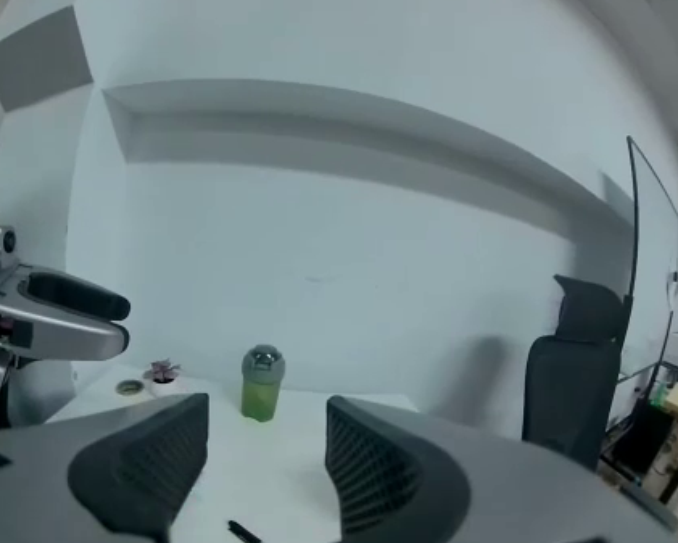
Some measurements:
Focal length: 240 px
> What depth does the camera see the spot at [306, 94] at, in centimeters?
Around 49.5 centimeters.
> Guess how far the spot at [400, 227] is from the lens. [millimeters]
Around 704 millimeters.
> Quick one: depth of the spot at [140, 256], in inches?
Around 20.6 inches.
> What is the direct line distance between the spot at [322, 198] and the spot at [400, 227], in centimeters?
Around 23.4 centimeters.
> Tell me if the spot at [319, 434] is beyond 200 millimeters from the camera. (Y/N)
Y.
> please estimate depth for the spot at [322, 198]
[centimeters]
Around 64.1 centimeters.
